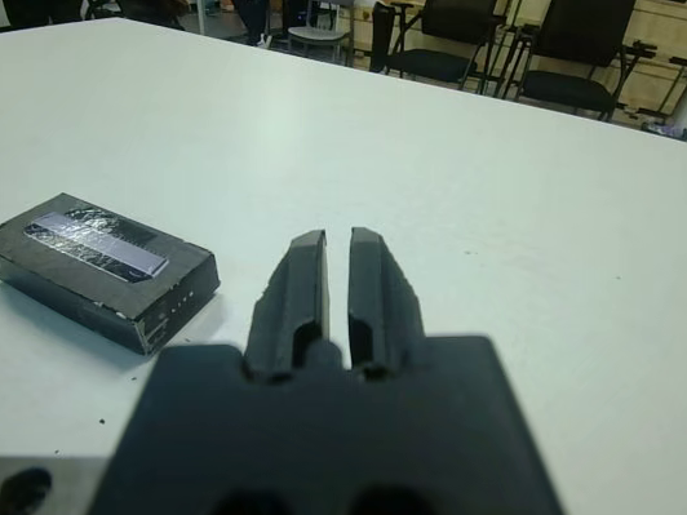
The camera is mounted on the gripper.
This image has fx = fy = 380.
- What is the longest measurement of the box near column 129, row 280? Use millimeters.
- 120 millimeters
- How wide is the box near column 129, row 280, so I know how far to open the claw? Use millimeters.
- 63 millimeters
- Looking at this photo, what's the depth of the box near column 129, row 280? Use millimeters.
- 188 millimeters
